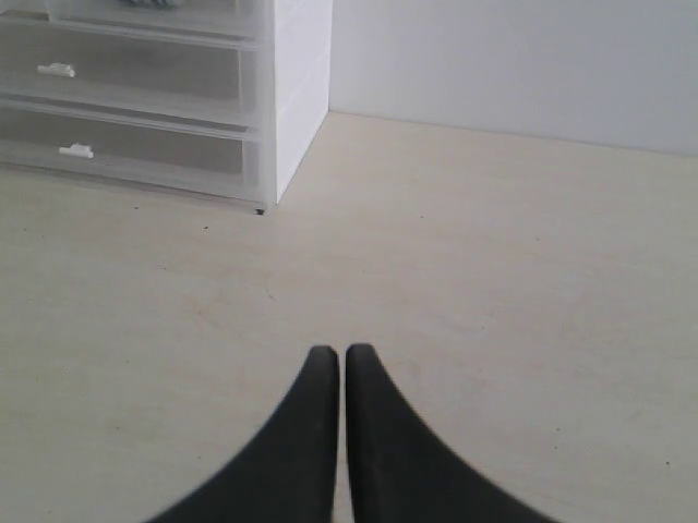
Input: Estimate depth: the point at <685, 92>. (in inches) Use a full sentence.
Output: The z-distance from the camera to the point at <685, 92> is 23.1 inches.
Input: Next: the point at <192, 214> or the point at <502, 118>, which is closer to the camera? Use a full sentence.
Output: Of the point at <192, 214> and the point at <502, 118>, the lower depth value goes to the point at <192, 214>.
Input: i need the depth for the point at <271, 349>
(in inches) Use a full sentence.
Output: The point at <271, 349> lies at roughly 13.9 inches from the camera.
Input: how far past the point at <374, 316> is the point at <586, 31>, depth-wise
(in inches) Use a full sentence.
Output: The distance from the camera to the point at <586, 31> exceeds that to the point at <374, 316> by 7.3 inches.
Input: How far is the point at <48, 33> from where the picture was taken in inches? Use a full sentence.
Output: By my estimate, the point at <48, 33> is 16.9 inches from the camera.
